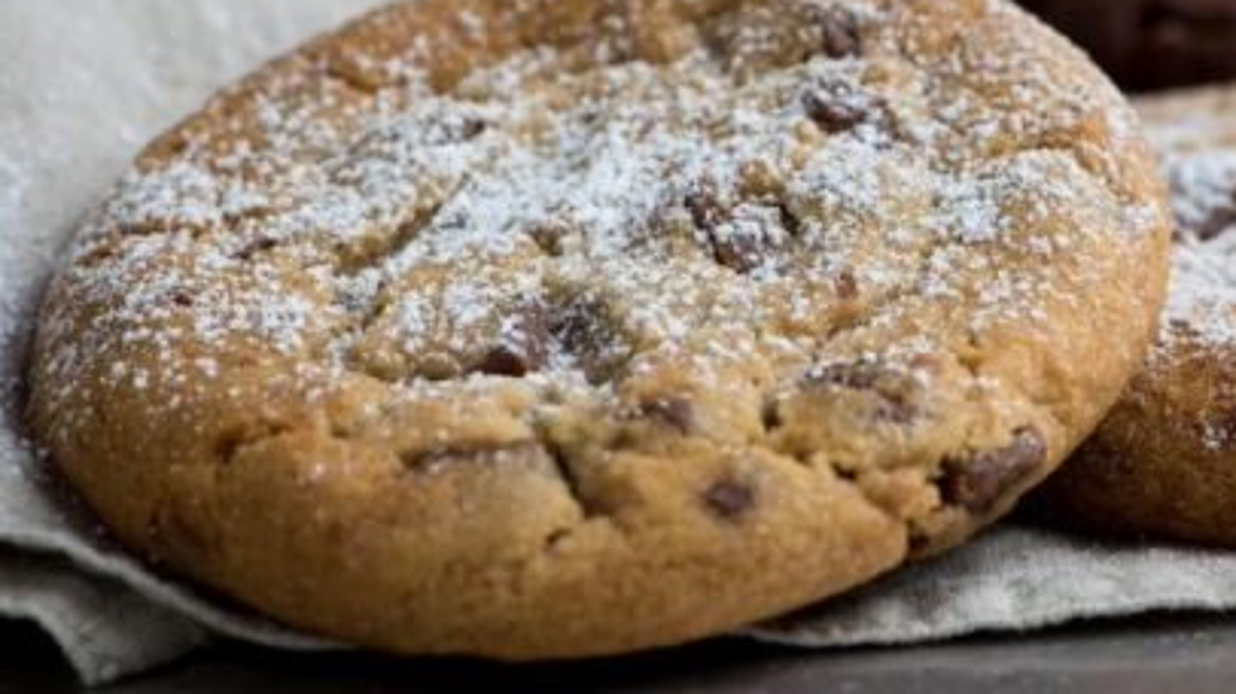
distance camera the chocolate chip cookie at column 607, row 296 28.4 cm
